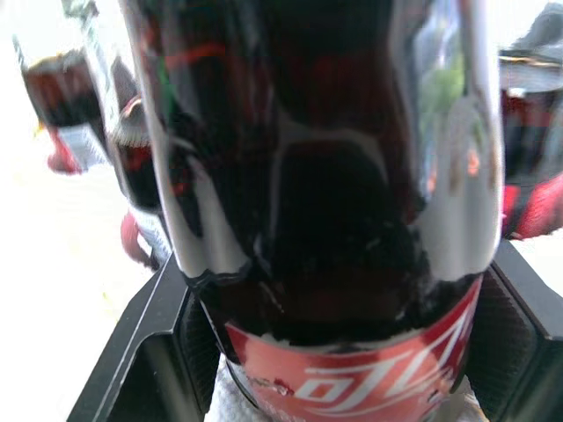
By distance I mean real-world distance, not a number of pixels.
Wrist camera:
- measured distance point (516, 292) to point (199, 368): 6.0 cm
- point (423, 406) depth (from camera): 6.4 cm
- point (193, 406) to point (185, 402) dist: 0.2 cm
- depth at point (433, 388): 6.2 cm
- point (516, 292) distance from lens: 6.1 cm
